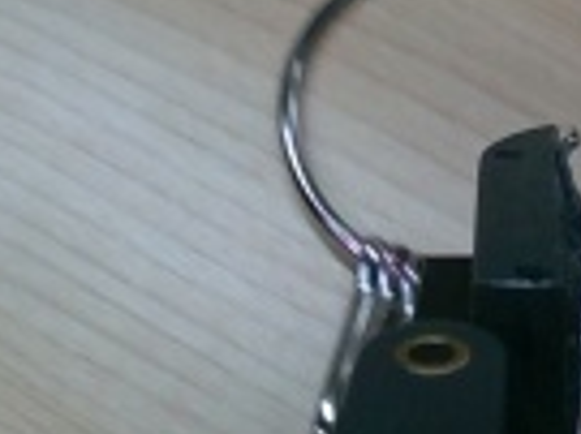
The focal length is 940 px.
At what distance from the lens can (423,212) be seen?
6.70 inches

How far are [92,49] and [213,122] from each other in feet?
0.096

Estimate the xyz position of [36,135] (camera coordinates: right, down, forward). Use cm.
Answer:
(-4.5, -1.5, 18.6)

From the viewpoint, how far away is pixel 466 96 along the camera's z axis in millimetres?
178

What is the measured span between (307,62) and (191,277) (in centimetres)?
4.7

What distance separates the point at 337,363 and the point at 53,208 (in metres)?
0.058

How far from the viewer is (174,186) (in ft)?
0.586

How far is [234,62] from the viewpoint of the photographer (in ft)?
0.615

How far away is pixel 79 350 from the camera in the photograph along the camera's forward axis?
0.554 feet

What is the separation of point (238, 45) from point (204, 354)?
0.201 feet

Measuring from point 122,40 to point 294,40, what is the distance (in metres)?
0.033

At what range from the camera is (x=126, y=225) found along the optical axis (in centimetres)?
17.7

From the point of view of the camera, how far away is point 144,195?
17.9cm

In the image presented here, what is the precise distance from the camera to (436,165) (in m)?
0.173

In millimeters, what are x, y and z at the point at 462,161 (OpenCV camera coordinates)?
(32, -10, 173)

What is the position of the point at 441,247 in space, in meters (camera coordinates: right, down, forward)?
(0.027, 0.005, 0.167)

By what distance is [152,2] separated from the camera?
19.5 centimetres

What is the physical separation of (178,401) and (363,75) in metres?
0.068
